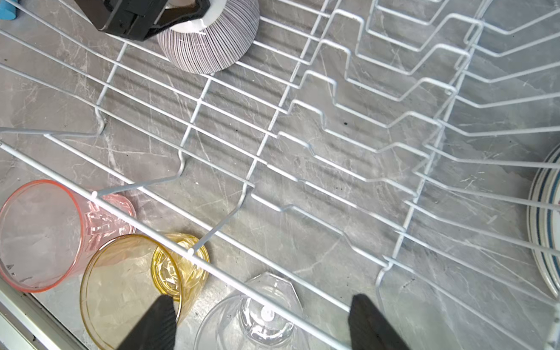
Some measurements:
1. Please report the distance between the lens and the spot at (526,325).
Around 27.4cm.
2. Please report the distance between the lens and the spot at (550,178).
Around 24.3cm.
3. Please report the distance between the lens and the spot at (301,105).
Around 29.8cm.
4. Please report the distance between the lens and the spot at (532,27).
Around 28.2cm.
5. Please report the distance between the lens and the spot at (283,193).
Around 30.1cm.
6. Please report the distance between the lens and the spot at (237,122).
Around 30.9cm.
